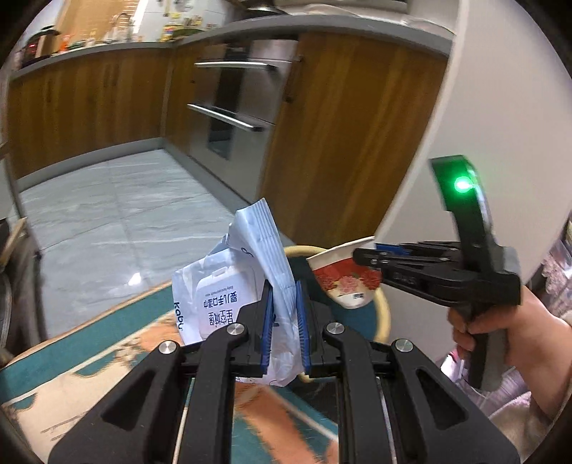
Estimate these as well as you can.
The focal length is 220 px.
[INFO] distance from camera to point column 142, row 288: 53.5 centimeters
[INFO] closer: point column 163, row 164 or point column 452, row 232: point column 452, row 232
[INFO] viewer distance to point column 352, row 115: 44.7 centimeters
[INFO] farther item, point column 134, row 128 vs point column 139, row 357: point column 134, row 128
[INFO] straight-line distance point column 142, row 288 to point column 139, row 357: 38.3 centimeters
